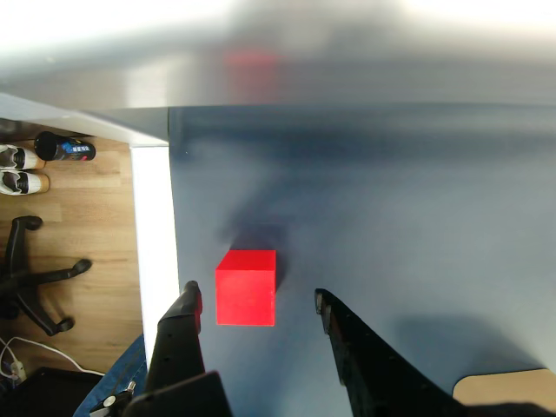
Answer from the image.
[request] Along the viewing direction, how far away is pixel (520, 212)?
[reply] Its depth is about 15.8 centimeters.
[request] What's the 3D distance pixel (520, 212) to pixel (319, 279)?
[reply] Around 16.0 centimeters, point to point.
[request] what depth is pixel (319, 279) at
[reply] Estimated at 17.2 centimeters.
